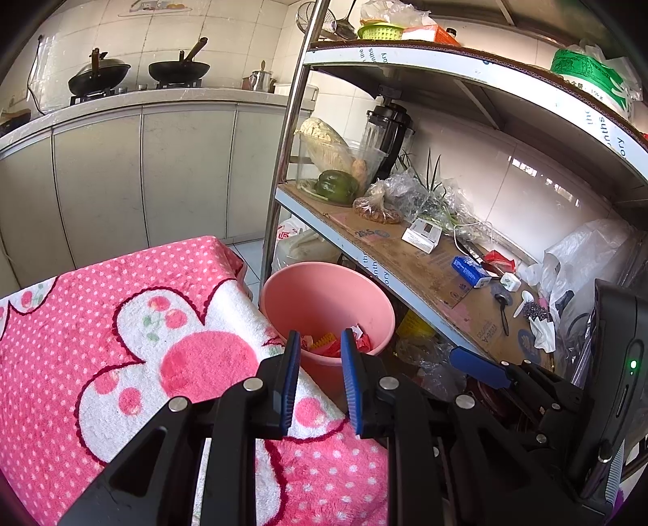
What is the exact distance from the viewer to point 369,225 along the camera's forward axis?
0.52 m

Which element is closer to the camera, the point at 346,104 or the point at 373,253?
the point at 373,253

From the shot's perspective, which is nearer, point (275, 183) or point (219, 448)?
point (219, 448)

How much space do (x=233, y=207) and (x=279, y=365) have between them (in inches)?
45.38

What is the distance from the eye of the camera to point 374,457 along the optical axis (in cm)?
18.0

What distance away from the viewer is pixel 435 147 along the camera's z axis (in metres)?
0.65

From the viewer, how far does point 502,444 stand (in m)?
0.04

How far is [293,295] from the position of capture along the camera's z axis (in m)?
0.49

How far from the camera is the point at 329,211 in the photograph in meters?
0.55

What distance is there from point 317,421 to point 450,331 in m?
0.26

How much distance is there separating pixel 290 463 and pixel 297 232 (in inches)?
35.57

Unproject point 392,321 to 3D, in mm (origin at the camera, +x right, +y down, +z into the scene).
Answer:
(115, 76, 395)

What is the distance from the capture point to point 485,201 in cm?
58.1

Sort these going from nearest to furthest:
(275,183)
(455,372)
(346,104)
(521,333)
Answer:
1. (521,333)
2. (455,372)
3. (275,183)
4. (346,104)

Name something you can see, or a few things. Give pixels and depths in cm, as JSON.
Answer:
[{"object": "pink polka-dot towel", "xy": [121, 323], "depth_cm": 23.4}]

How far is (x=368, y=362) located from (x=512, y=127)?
740 millimetres

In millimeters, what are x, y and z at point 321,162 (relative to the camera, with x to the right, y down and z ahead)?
(-2, -286, 589)

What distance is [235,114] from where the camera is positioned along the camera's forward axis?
0.82m
